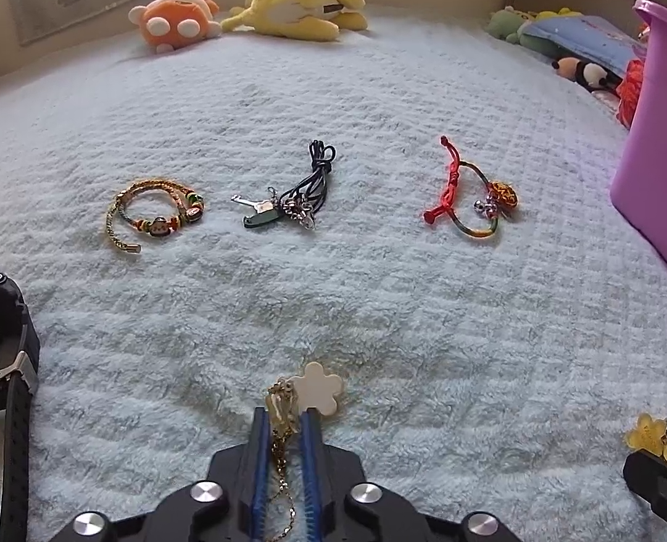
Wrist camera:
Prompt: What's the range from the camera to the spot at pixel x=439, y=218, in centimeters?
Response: 20.3

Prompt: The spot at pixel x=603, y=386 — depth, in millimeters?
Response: 135

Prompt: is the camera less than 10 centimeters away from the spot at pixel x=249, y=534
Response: Yes.

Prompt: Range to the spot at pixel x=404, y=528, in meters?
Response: 0.063

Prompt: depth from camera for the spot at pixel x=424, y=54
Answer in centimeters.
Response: 52.7

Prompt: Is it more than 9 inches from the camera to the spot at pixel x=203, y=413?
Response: No.

